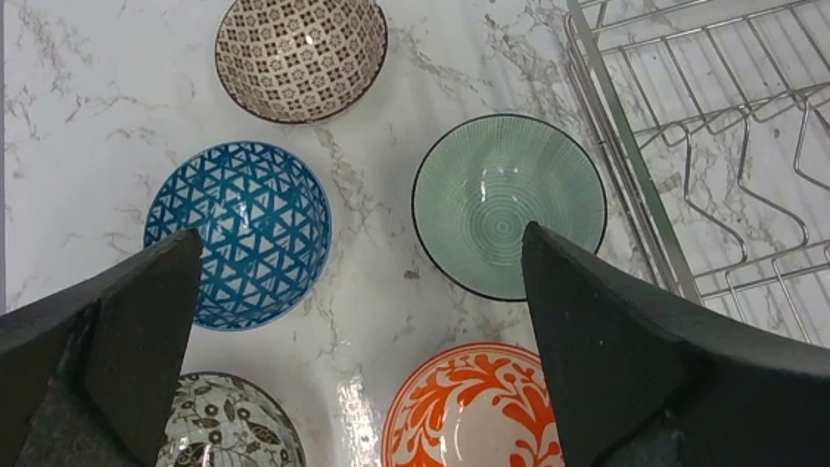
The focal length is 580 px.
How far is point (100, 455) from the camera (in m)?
0.094
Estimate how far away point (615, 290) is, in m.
0.098
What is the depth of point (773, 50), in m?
0.410
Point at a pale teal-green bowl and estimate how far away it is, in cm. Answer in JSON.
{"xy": [500, 173], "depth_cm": 39.4}
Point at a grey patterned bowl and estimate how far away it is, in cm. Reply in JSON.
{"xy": [232, 460], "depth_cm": 35.5}
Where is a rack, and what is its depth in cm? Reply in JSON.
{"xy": [698, 27], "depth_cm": 42.2}
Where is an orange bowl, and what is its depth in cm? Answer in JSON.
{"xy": [471, 450], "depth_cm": 34.2}
